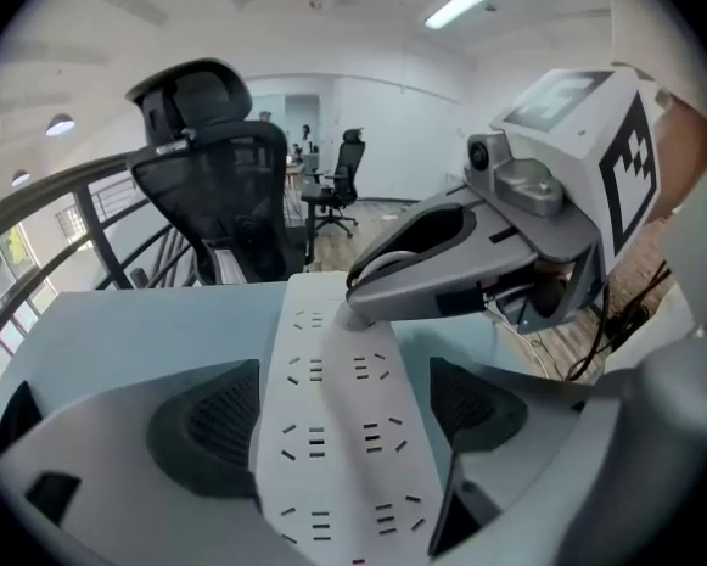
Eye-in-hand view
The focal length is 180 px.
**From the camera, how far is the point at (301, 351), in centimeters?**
The depth is 11.9 centimeters.

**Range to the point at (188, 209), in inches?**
The point at (188, 209) sits about 17.4 inches away.

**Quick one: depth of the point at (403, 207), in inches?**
I'd estimate 122.1 inches.

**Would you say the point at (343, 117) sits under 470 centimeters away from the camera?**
Yes.

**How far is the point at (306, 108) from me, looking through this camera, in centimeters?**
I'd estimate 273.5 centimeters.

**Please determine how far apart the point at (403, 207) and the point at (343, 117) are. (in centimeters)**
They're about 188.6 centimeters apart.

